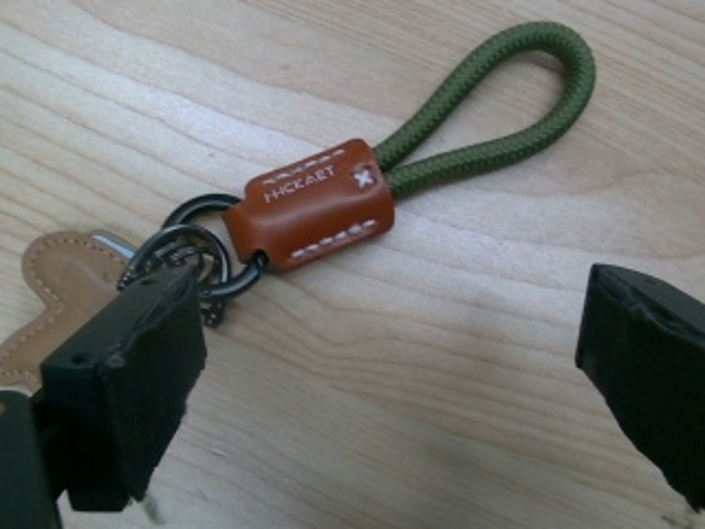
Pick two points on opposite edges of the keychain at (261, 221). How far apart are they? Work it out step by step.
True size ≈ 15.8 cm
Edges: (13, 333), (594, 73)
Apparent size = √((594 - 13)² + (333 - 73)²) = 637 px
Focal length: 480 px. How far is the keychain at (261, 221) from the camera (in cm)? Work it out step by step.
Depth = focal length × true size / apparent size = 480 × 15.8 / 637 = 11.9 cm
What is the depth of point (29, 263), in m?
0.116
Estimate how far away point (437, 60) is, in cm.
13.0
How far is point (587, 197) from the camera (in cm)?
12.8
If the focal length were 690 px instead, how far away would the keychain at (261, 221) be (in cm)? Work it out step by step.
Depth = focal length × true size / apparent size = 690 × 15.8 / 637 = 17.1 cm
